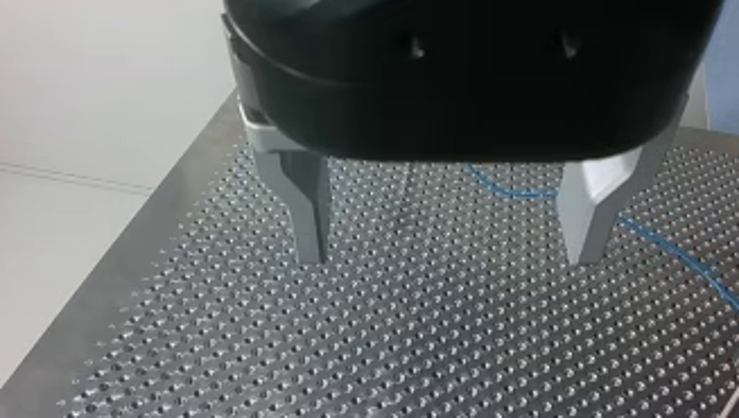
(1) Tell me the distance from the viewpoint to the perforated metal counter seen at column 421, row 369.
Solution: about 57.1 cm
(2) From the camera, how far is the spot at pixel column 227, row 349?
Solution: about 57.5 cm
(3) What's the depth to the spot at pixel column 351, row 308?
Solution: about 62.1 cm
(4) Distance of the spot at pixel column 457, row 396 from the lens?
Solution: about 55.2 cm
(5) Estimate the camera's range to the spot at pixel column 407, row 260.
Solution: about 68.1 cm
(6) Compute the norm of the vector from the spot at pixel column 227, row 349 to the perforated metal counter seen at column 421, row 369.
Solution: about 16.2 cm
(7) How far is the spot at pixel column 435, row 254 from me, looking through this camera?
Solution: about 69.2 cm
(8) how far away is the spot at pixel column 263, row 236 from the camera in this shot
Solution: about 69.4 cm
